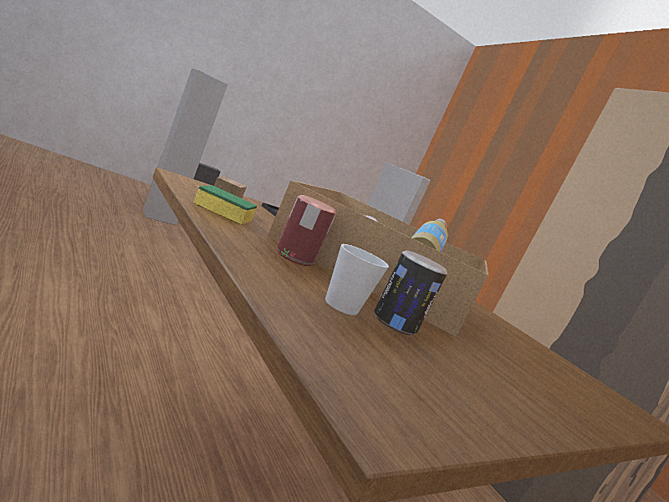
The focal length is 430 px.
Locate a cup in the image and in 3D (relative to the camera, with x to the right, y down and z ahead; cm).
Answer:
[354,279], at (2.7, 3.9, 59.8)

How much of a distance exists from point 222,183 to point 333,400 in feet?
2.15

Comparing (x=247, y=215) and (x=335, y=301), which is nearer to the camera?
(x=335, y=301)

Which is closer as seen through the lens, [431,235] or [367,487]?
[367,487]

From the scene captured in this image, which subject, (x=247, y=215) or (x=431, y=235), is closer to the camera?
(x=431, y=235)

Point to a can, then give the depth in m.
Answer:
(305, 231), 0.739 m

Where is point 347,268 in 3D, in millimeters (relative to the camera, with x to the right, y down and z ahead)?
(18, 24, 599)

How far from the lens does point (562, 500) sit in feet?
4.67

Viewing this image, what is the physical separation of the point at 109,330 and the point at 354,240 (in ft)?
3.76

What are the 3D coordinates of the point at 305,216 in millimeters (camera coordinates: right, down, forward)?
(-49, -59, 735)

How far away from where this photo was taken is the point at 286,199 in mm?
835

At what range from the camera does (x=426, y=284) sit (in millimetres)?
619

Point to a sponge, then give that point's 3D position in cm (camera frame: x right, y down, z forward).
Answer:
(225, 204), at (-21.4, -9.1, 84.6)

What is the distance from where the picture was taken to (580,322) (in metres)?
1.50

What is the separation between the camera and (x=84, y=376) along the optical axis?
4.134 feet

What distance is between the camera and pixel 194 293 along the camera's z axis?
210.4 cm

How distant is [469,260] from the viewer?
101.6 centimetres

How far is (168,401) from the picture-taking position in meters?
1.31

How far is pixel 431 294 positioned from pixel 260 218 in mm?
494

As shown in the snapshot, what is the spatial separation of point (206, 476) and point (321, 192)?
78.2 cm
